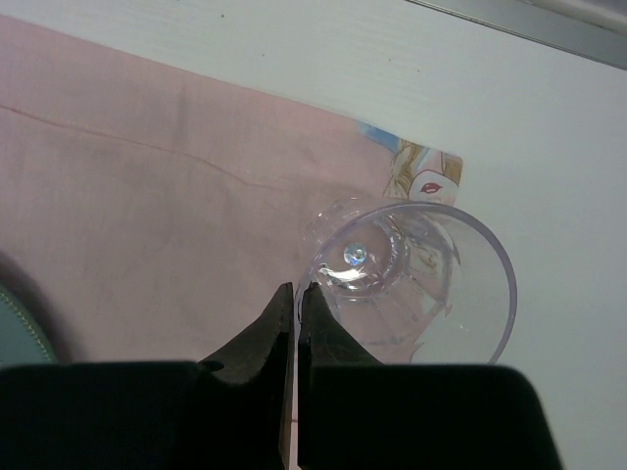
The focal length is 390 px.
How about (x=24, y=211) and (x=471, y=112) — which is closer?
(x=24, y=211)

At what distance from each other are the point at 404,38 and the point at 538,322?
0.690 feet

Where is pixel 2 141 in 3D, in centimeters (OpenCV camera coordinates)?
(-16.8, -5.2, 20.5)

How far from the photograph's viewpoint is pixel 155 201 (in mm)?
220

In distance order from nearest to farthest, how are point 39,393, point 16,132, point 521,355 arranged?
point 39,393
point 16,132
point 521,355

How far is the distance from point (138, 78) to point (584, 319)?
1.086 ft

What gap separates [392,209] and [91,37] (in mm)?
193

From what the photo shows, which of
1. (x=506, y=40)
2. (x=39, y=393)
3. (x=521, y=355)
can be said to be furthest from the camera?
(x=521, y=355)

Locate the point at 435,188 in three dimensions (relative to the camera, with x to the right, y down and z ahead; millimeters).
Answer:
(76, -31, 244)

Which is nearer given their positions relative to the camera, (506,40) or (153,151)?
(153,151)

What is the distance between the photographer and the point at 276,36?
22.2 centimetres

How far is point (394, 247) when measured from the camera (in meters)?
0.238

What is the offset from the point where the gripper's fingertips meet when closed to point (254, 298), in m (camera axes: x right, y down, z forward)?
(-0.032, 0.017, 0.085)

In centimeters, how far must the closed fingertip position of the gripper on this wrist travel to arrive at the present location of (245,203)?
9.4

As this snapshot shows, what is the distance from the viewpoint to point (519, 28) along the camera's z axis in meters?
0.243

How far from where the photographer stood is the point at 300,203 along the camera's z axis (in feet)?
0.759

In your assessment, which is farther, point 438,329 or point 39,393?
point 438,329

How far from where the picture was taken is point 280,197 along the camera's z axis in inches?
9.04

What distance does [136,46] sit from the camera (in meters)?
0.212

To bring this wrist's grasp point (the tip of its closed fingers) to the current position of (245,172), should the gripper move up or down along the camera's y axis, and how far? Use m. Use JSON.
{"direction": "up", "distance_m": 0.057}

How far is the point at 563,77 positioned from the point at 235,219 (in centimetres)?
23.1

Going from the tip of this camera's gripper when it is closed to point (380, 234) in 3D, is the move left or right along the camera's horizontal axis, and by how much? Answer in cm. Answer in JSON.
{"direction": "right", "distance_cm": 4.5}

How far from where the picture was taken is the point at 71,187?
213mm

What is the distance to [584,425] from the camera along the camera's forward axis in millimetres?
285

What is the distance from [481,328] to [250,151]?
192mm

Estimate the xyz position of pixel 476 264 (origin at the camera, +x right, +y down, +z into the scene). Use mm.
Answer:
(107, 18, 256)

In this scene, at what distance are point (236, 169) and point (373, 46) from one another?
0.111 metres
